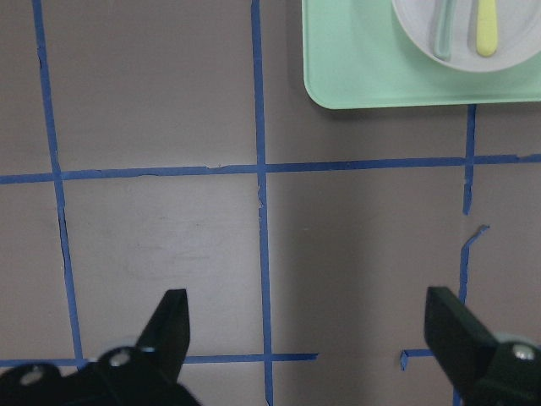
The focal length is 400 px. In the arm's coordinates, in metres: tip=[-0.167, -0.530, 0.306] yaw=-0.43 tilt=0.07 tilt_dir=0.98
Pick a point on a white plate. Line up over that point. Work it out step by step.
White plate: at (519, 16)
Spot straight below the gripper: (290, 198)
Offset right in the picture ≈ 0.253 m
Offset up in the picture ≈ 0.199 m
Picture right, in the arm's axes = (cos(yaw), sin(yaw)) = (cos(-0.43), sin(-0.43)) = (0.909, -0.417)
Picture up, in the arm's axes = (-sin(yaw), cos(yaw)) = (0.417, 0.909)
Move = offset right × picture right + offset up × picture up = 0.253 × (0.909, -0.417) + 0.199 × (0.417, 0.909) = (0.313, 0.075) m
Goal = tip + move = (-0.167, -0.530) + (0.313, 0.075) = (0.146, -0.455) m
Length of the move = √(0.313² + 0.075²) = 0.322 m
Already lined up (within 0.02 m)? 0.322 ≥ 0.02, so no
